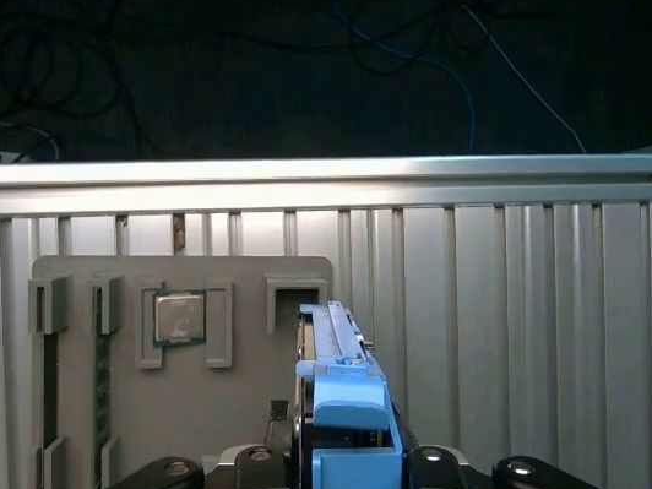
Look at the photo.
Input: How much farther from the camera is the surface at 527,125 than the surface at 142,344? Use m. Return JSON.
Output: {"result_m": 0.940}
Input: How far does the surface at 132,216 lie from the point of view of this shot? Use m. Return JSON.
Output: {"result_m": 0.341}
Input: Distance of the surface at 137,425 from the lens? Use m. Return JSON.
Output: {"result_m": 0.332}
